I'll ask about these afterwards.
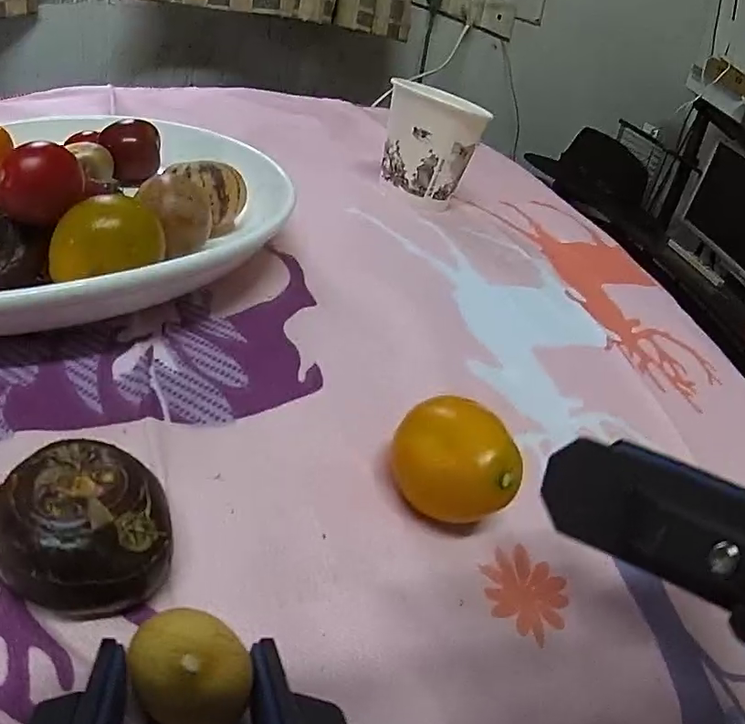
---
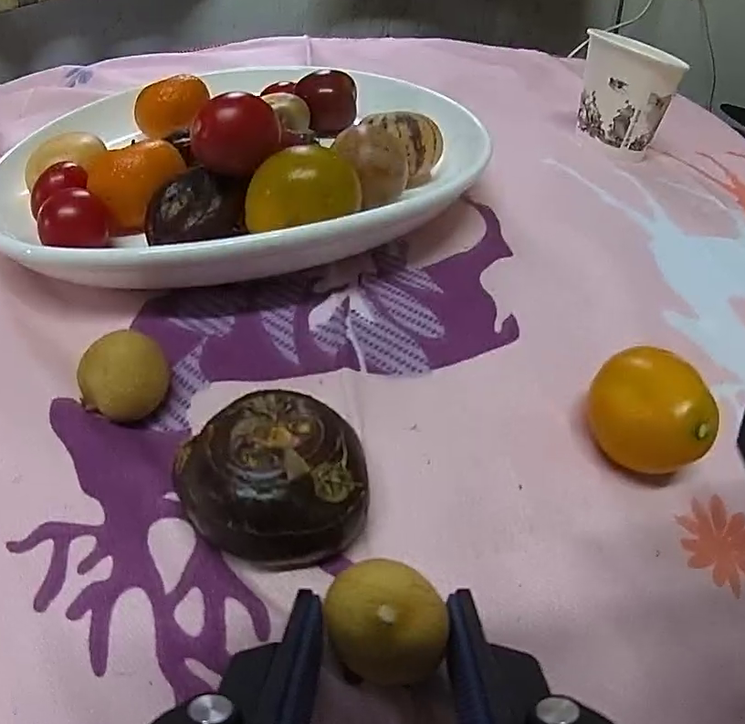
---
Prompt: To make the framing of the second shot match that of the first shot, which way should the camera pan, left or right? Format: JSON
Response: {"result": "right"}

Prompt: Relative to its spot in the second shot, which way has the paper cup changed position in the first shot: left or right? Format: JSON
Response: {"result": "left"}

